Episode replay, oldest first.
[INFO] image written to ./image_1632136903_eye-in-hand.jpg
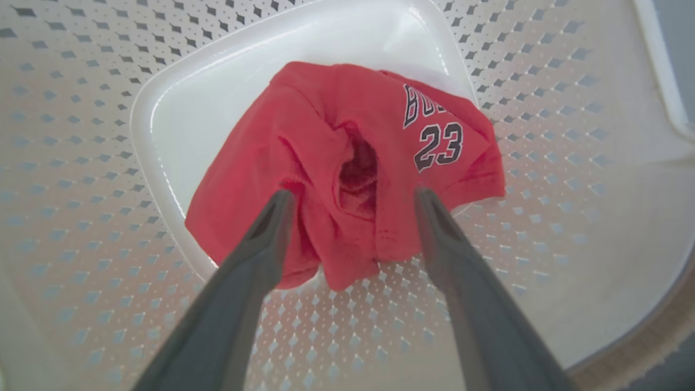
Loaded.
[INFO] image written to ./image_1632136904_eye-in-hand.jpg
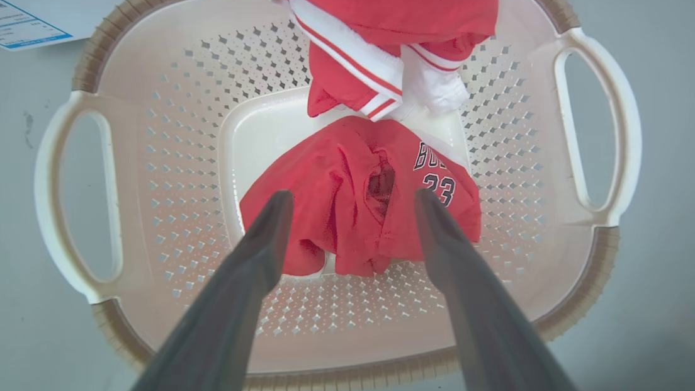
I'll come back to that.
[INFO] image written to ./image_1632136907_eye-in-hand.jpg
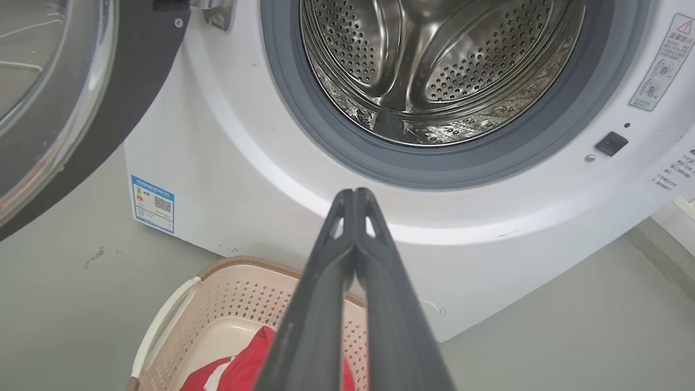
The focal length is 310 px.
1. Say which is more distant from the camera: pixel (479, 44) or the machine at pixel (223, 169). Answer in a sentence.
That's pixel (479, 44).
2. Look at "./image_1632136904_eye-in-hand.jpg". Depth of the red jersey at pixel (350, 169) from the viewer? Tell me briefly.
Close to 8.6 inches.
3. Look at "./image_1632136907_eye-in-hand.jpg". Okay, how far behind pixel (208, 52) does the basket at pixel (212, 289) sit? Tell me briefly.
Around 4.1 inches deeper.
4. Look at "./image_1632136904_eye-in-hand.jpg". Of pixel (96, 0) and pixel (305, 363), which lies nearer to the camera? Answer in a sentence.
Pretty sure it's pixel (305, 363).
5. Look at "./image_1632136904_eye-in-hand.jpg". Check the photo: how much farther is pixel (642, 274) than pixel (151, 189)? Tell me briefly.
Around 3.8 inches, I think.
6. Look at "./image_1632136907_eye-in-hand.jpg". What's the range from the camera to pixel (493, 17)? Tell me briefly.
Maybe 23.0 inches.
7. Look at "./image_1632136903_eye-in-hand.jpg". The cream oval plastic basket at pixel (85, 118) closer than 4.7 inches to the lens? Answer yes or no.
No
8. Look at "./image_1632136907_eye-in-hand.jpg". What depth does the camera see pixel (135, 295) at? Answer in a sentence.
It's about 19.5 inches away.
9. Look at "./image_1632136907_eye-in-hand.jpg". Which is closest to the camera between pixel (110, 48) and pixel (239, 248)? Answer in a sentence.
Pixel (110, 48) is closest.
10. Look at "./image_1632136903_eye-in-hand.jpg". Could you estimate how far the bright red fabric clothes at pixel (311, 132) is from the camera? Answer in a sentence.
The depth is 5.7 inches.
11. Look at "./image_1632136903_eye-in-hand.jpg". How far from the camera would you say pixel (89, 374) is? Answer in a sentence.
It's about 5.7 inches away.
